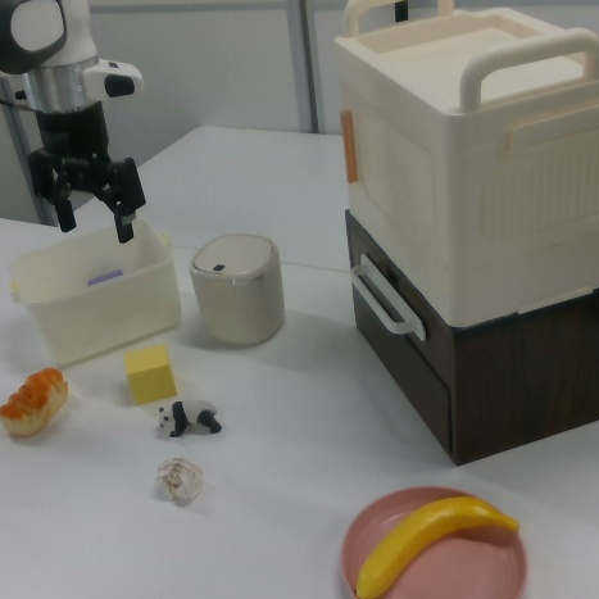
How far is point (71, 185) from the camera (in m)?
0.94
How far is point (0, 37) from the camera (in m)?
0.73
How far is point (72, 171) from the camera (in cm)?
92.5
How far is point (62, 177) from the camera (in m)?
0.93
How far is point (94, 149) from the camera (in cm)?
89.2
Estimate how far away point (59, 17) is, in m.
0.78
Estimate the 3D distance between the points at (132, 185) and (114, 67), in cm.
13.2
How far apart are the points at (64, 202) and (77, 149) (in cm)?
11.4
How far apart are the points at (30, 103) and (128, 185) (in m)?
0.14
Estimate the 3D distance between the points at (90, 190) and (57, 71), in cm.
14.5
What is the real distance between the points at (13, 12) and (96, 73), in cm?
13.2
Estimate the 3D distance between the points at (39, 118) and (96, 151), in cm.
7.2
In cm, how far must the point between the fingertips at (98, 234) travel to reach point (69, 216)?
4.7
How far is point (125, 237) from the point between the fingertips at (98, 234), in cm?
5.0
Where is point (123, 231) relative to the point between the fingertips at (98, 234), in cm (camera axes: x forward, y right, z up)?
-3.4, 3.9, 0.0
